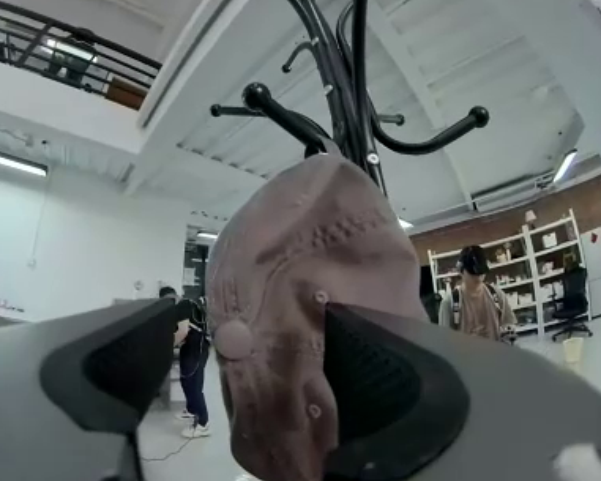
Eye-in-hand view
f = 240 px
Camera distance of the coat stand at (355, 24) (m)? Number only.
0.17
Less than 4 m between the lens and point (215, 185)?
yes
Now find how far the coat stand at (355, 24) is from point (455, 96). Use m. Number only.
2.08
Depth to point (177, 213), please. Use m. Number only.
2.99
Which has the lower depth value, point (180, 137) or point (172, 279)?
point (180, 137)
dist point (126, 101) to point (139, 144) (m)? Number only.
0.59
what is distance of point (139, 144) to the camera
Use m. Number only.
1.64
Give the depth of point (126, 101) relative to the camera. Use m. Number only.
1.66
